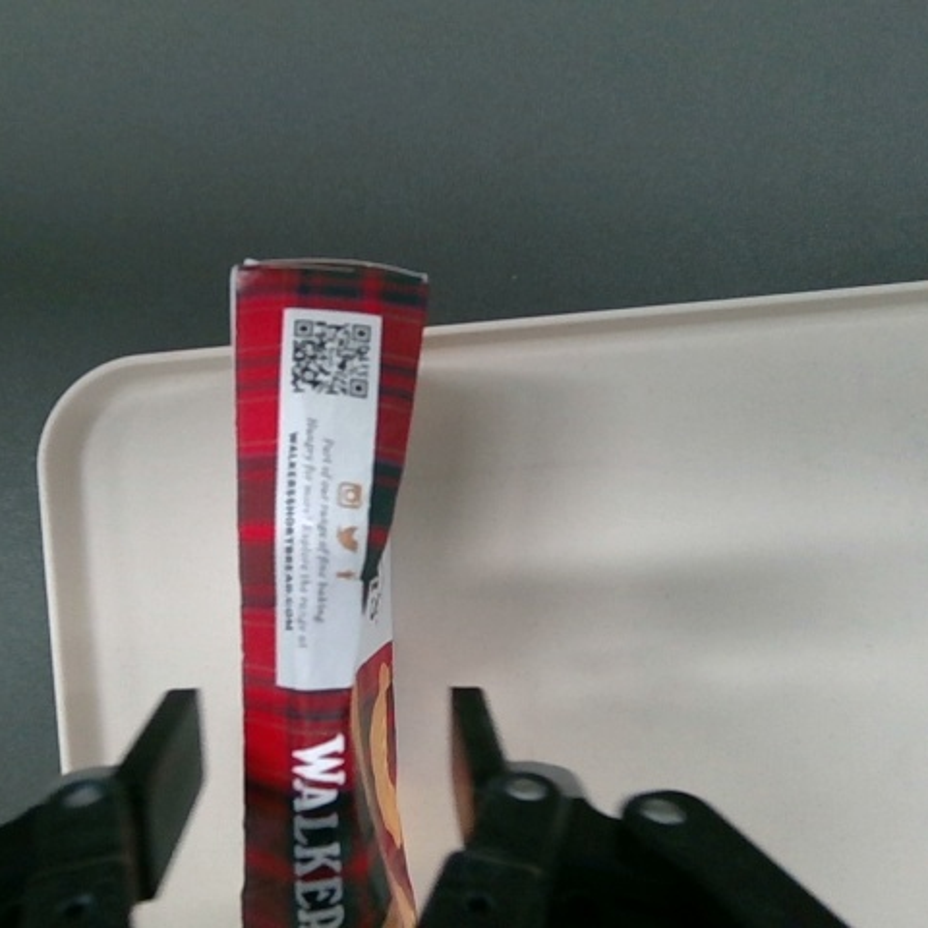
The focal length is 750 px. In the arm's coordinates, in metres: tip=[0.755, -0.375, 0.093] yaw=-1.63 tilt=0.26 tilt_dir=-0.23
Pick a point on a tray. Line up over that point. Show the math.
Tray: at (718, 580)
Where the gripper would land: (317, 714)
Gap right in the image ~ 0.134 m
Gap up in the image ~ 0.022 m
Image right, in the arm's axes = (cos(yaw), sin(yaw)) = (cos(-1.63), sin(-1.63)) = (-0.059, -0.998)
Image up, in the arm's axes = (-sin(yaw), cos(yaw)) = (0.998, -0.059)
Move = gap right * image right + gap up * image up = 0.134 * (-0.059, -0.998) + 0.022 * (0.998, -0.059) = (0.014, -0.135) m
Target = tip + move = (0.755, -0.375) + (0.014, -0.135) = (0.769, -0.510) m
Length of the move = sqrt(0.014**2 + (-0.135)**2) = 0.136 m
Already lined up (within 0.02 m)? 0.136 >= 0.02, so no
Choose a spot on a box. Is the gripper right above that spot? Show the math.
Box: at (331, 580)
Where the gripper would land: (317, 714)
Gap right in the image ~ 0.003 m
Gap up in the image ~ 0.029 m
Image right, in the arm's axes = (cos(yaw), sin(yaw)) = (cos(-1.63), sin(-1.63)) = (-0.059, -0.998)
Image up, in the arm's axes = (-sin(yaw), cos(yaw)) = (0.998, -0.059)
Move = gap right * image right + gap up * image up = 0.003 * (-0.059, -0.998) + 0.029 * (0.998, -0.059) = (0.029, -0.005) m
Target = tip + move = (0.755, -0.375) + (0.029, -0.005) = (0.784, -0.380) m
Length of the move = sqrt(0.029**2 + (-0.005)**2) = 0.029 m
Lined up (within 0.02 m)? 0.029 >= 0.02, so no
